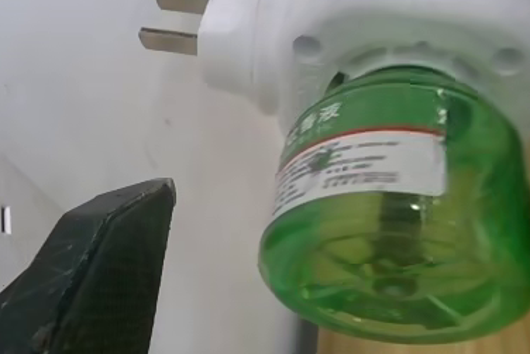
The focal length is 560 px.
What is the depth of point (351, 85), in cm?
9.2
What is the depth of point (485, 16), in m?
0.10
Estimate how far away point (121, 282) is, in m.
0.08
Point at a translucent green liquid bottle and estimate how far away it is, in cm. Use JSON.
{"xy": [415, 260], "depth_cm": 8.6}
